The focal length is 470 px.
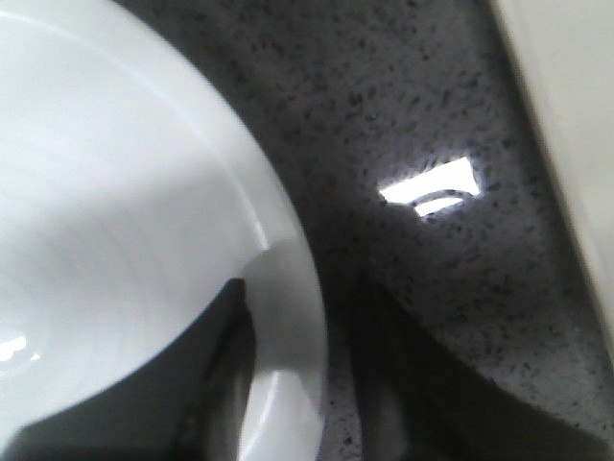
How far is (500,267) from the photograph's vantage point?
0.119 m

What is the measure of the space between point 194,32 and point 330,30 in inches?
1.27

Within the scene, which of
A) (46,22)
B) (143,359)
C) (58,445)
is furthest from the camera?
(143,359)

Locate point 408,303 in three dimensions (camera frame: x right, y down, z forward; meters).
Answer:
(0.026, 0.024, 0.122)

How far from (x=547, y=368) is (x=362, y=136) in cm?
7.7

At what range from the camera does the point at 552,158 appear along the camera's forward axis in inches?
4.20

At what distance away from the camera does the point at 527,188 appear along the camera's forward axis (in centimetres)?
11.5

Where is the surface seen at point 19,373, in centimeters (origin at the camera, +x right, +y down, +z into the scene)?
(-7.7, 4.4, 12.7)

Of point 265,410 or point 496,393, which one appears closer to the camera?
point 496,393

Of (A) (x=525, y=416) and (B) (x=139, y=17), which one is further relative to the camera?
(B) (x=139, y=17)

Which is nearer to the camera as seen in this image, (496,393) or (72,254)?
(496,393)

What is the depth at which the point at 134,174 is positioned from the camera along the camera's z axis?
0.374 ft

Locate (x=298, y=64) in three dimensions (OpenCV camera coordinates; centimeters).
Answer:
(-0.2, -3.4, 11.2)

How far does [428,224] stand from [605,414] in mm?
70

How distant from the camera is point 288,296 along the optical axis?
115mm

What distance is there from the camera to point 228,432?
3.54 inches

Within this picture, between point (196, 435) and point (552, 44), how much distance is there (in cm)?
10.5

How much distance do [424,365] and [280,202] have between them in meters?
0.048

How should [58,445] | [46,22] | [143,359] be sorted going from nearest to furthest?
1. [58,445]
2. [46,22]
3. [143,359]

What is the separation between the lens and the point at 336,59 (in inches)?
4.41

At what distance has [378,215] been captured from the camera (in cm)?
11.8

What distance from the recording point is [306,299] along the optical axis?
114 millimetres

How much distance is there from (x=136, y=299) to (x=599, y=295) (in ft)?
0.368
